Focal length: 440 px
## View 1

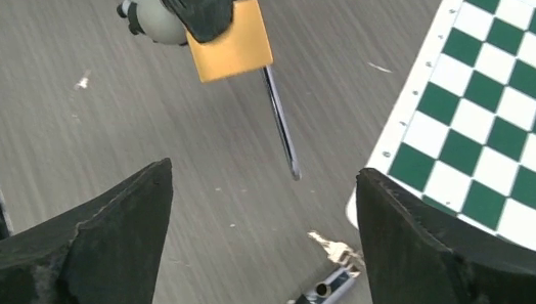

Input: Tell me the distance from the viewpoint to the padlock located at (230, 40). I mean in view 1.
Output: 6.4in
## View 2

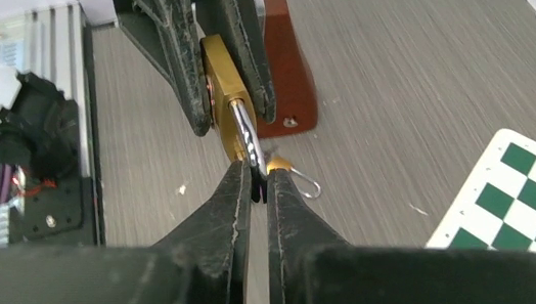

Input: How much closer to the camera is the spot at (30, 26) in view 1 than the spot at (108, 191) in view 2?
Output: 5.4in
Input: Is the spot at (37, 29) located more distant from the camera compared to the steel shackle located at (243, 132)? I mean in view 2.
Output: Yes
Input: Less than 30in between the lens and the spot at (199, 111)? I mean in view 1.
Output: Yes
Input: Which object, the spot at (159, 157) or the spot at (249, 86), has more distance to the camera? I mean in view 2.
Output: The spot at (159, 157)
